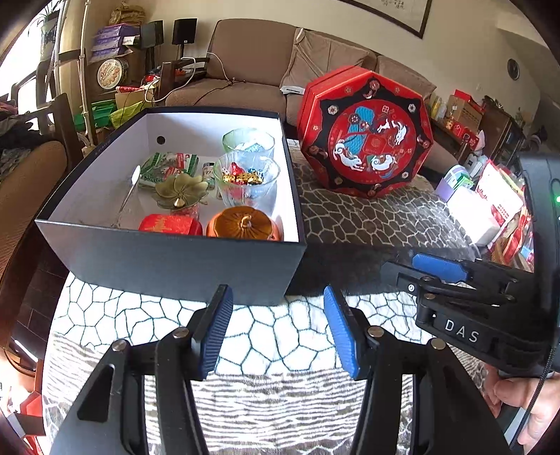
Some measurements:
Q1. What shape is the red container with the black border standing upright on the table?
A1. Octagonal

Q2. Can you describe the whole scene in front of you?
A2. I'm looking at a table in a cluttered living room, with a large open bin holding glass bowls, a gold flower-shaped piece and other small items. A red decorated container stands behind it, and a sofa and piles of household things fill the background. Black gripper fingers with blue pads reach in from below, and a hand holds another black device at the right.

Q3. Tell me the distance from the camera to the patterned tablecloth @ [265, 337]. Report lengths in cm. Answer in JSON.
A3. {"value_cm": 21.6}

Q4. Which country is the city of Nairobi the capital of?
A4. Nairobi is the capital of Kenya.

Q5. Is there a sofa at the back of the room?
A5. Yes, a brown one.

